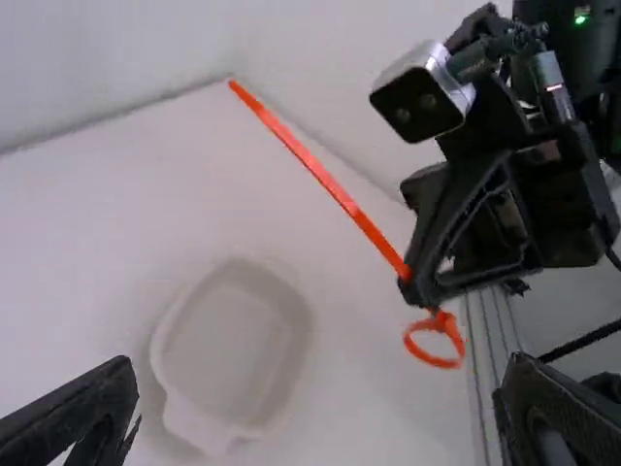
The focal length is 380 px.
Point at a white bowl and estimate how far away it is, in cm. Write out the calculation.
Position in the image: (234, 350)
Endpoints: (168, 311), (288, 402)
Size in pixels = sqrt((288 - 168)^2 + (402 - 311)^2) = 151 px
Real size ≈ 14.2 cm
Distance = focal length * real size / size in pixels = 380 * 14.2 / 151 = 35.7 cm
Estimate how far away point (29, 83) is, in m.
0.40
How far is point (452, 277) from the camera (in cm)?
17.8
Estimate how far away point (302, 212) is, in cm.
66.0
